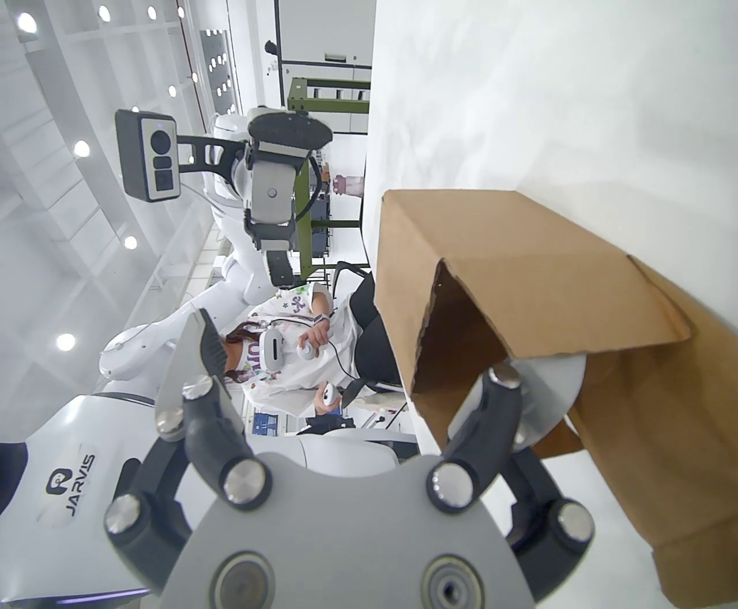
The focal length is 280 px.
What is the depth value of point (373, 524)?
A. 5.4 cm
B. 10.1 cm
A
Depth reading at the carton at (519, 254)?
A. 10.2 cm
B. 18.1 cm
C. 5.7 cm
A
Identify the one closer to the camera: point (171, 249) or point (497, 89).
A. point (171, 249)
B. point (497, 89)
B
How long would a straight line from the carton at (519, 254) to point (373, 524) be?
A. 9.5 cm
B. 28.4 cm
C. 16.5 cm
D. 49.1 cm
A
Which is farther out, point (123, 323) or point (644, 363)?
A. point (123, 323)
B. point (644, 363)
A
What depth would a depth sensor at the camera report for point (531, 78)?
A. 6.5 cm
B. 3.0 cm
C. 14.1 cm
C
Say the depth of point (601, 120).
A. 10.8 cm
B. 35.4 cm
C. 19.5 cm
A
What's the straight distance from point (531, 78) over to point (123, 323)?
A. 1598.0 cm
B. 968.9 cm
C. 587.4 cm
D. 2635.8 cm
C
